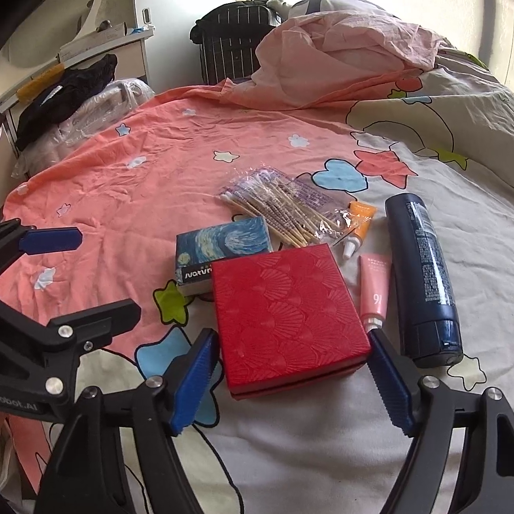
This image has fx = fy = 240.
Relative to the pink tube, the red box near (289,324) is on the left in the image.
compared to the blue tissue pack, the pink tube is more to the right in this shot.
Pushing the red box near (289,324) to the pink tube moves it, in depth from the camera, farther
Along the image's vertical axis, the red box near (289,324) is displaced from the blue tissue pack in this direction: down.
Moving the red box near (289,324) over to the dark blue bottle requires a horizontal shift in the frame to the right.
